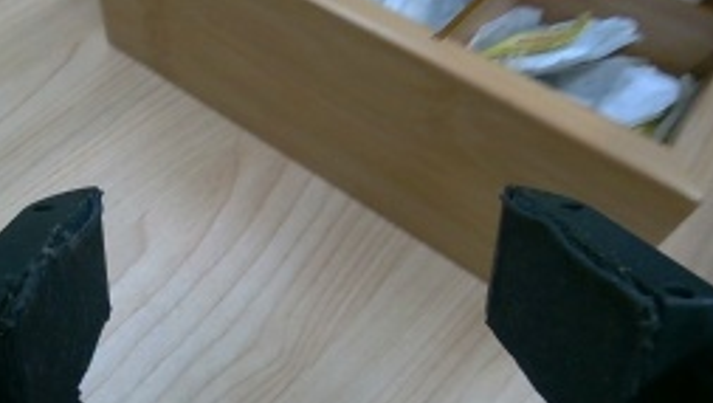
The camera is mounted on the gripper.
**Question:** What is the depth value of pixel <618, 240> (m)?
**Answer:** The camera is 0.090 m from pixel <618, 240>.

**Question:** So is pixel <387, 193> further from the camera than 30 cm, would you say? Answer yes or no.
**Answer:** No

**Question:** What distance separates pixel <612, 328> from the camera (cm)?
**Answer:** Close to 8.0 cm.

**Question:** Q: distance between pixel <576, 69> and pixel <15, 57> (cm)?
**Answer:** 23.0 cm

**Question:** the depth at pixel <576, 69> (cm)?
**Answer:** Pixel <576, 69> sits about 21.0 cm away.

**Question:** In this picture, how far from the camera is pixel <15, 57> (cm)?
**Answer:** The depth is 26.2 cm.

